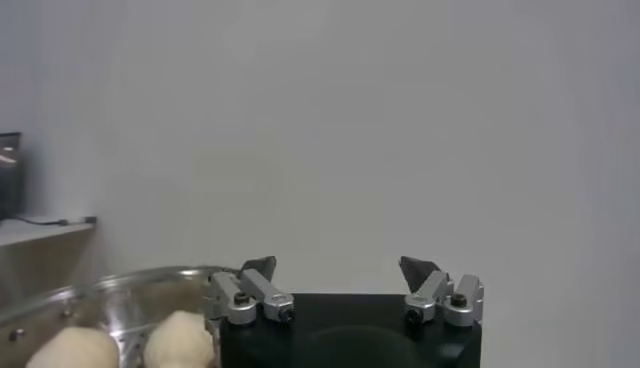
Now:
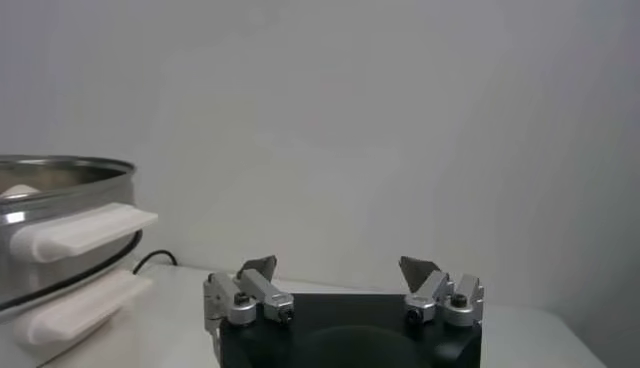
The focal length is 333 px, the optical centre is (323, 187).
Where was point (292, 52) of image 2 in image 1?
[431, 137]
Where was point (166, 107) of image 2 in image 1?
[298, 197]
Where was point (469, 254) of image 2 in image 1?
out of view
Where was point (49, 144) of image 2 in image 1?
[198, 229]
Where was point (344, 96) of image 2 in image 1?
[499, 184]
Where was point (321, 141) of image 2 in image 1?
[471, 235]
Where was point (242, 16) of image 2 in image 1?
[374, 103]
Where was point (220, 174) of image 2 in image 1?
[353, 266]
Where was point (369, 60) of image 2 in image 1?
[532, 140]
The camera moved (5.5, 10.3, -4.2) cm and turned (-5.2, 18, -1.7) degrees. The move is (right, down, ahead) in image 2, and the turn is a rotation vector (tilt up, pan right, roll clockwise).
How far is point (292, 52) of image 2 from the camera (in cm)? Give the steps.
Match in image 1: (431, 137)
Lens distortion: small
Corrected for the turn = (431, 137) rotated by (5.2, -18, 1.7) degrees = (325, 110)
Shift in y = 110 - 52 = 58 px
Pixels from centre = 110 - 187 = -77 px
Depth = (focal length · move down - pixels from centre · move ahead) / shift = (333 · 10.3 - (-77) · (-4.2)) / 58 = (3429.9 - 323.4) / 58 = 3106.5 / 58 = 53.6 cm
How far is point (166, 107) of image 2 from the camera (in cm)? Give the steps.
Match in image 1: (298, 197)
Lens distortion: small
Corrected for the turn = (298, 197) rotated by (5.2, -18, 1.7) degrees = (186, 164)
Shift in y = 164 - 107 = 57 px
Pixels from centre = 164 - 187 = -23 px
Depth = (focal length · move down - pixels from centre · move ahead) / shift = (333 · 10.3 - (-23) · (-4.2)) / 57 = (3429.9 - 96.6) / 57 = 3333.3 / 57 = 58.5 cm
